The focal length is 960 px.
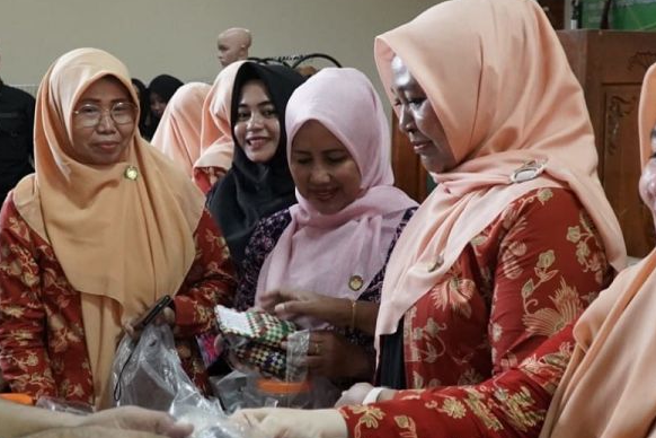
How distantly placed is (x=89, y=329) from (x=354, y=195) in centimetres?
83

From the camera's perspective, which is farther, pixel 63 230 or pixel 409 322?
pixel 63 230

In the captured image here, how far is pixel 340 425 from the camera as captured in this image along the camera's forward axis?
165 centimetres

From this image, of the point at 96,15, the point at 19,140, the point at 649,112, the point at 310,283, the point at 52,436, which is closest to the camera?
the point at 52,436

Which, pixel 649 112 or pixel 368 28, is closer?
pixel 649 112

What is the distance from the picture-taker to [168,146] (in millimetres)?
4690

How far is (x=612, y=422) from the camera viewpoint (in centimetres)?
152

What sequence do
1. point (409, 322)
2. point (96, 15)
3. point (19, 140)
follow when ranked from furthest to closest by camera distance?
point (96, 15) → point (19, 140) → point (409, 322)

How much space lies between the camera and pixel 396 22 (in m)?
8.86

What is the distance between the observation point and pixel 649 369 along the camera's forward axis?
1.51 metres

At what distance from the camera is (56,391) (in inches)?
101

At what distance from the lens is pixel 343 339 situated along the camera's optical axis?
2402 mm

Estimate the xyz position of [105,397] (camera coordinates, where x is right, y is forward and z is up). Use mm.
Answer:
(-614, 2581, -495)

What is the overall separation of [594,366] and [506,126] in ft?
2.25

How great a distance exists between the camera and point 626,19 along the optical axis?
7324mm

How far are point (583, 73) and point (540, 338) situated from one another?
10.2 ft

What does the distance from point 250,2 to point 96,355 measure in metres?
6.13

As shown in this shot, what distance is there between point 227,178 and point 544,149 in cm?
160

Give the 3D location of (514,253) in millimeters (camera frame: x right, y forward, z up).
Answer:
(348, 1871, -66)

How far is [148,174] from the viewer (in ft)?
9.41

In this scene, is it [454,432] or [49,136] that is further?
[49,136]

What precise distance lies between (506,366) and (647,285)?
1.07ft

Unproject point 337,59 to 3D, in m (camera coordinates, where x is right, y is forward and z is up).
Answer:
(0.07, 8.65, 1.42)
